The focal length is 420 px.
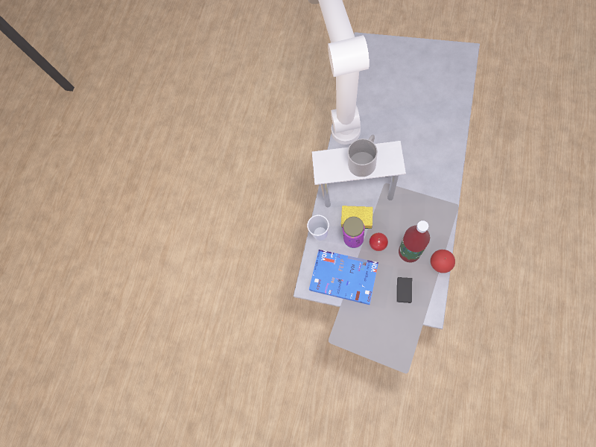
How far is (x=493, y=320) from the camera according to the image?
190.0cm

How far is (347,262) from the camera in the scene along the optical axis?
142.6cm

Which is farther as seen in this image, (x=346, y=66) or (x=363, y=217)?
(x=363, y=217)

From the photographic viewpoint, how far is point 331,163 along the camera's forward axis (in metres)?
1.333

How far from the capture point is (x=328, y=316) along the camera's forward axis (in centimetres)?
200.2

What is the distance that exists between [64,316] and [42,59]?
146.1cm

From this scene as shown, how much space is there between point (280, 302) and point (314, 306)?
0.563ft

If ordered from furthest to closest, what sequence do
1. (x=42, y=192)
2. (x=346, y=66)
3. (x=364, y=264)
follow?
(x=42, y=192) > (x=364, y=264) > (x=346, y=66)

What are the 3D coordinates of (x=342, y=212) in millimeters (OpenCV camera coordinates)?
(158, -38, 1478)

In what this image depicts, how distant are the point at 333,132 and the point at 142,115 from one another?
1.447m

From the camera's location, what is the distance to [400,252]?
1408 millimetres

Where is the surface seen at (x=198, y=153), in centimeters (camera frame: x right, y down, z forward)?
(-56.9, -40.3, 237.6)

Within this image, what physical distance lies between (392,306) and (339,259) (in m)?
0.235

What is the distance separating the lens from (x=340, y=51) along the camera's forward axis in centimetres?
105.7

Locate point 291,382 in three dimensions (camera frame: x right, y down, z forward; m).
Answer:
(-0.029, 0.740, 1.932)

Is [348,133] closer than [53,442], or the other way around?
[348,133]

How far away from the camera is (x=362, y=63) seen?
3.522 ft

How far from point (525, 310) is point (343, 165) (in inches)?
47.56

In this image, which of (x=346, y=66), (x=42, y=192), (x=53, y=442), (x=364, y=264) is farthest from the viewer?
(x=42, y=192)

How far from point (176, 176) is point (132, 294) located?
68.3cm

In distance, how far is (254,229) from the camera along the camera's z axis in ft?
7.184

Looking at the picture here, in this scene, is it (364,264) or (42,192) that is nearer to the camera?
(364,264)

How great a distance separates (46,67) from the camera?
241.4 cm
